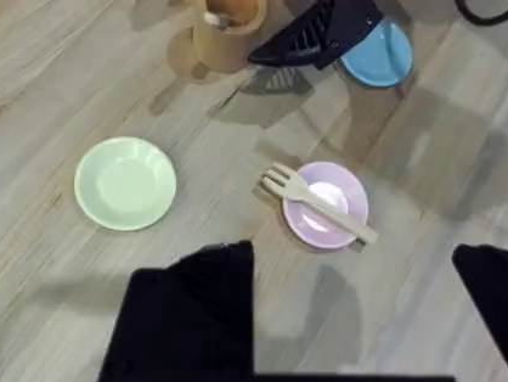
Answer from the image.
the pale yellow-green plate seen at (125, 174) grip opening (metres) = 0.079
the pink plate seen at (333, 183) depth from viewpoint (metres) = 0.401
